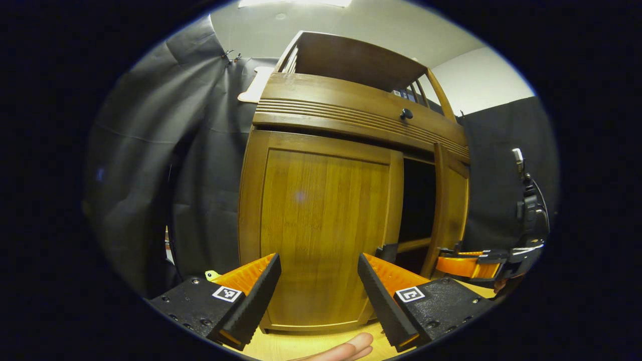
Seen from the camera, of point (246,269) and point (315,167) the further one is point (315,167).
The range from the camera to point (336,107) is 24 cm.
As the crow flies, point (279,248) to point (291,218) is 5 cm.
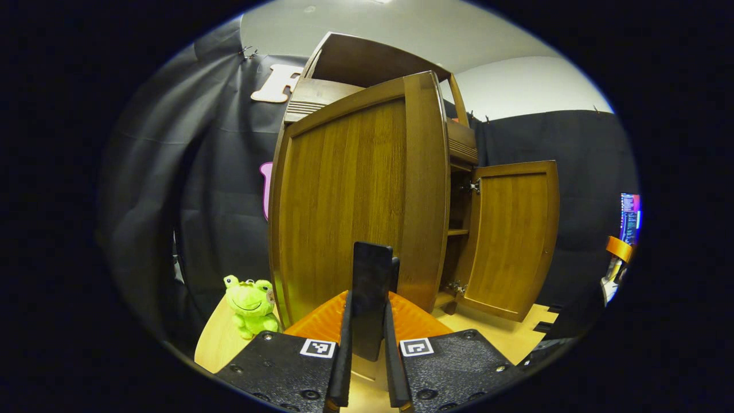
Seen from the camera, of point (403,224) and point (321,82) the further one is point (321,82).
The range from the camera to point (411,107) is 13 cm.
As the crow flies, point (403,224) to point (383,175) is 5 cm.
